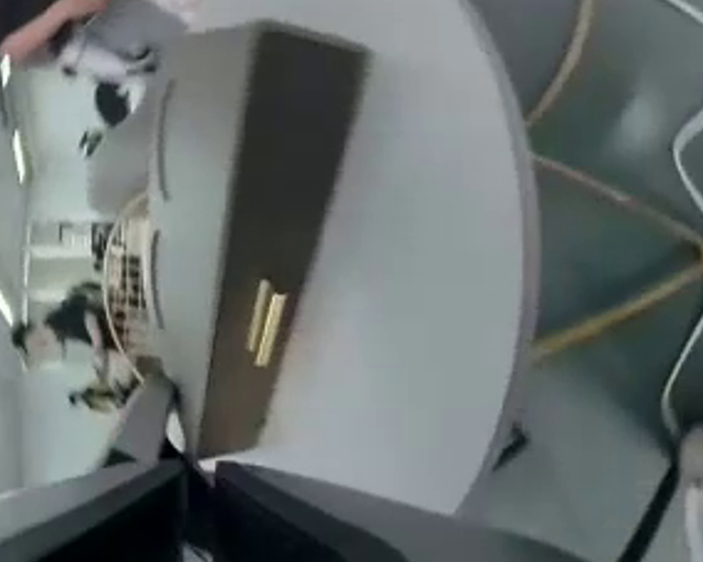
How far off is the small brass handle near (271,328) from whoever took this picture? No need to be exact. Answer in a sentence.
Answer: The camera sees the small brass handle near (271,328) at a depth of 17 cm.
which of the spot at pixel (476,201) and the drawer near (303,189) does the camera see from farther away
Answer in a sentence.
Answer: When the spot at pixel (476,201) and the drawer near (303,189) are compared by camera distance, the farther is the drawer near (303,189).
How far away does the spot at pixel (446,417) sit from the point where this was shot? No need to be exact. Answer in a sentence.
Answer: The spot at pixel (446,417) is at a depth of 12 cm.
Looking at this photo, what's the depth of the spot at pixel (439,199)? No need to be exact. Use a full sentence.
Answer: The distance between the camera and the spot at pixel (439,199) comes out to 12 cm.
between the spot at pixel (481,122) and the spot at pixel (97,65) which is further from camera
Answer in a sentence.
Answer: Of the spot at pixel (481,122) and the spot at pixel (97,65), the more distant from the viewpoint is the spot at pixel (97,65).
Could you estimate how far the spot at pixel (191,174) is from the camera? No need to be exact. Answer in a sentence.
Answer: From the lens, the spot at pixel (191,174) is about 18 cm away.
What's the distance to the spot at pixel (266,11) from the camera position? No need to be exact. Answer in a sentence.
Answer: Along the camera's viewing axis, the spot at pixel (266,11) is 19 cm out.
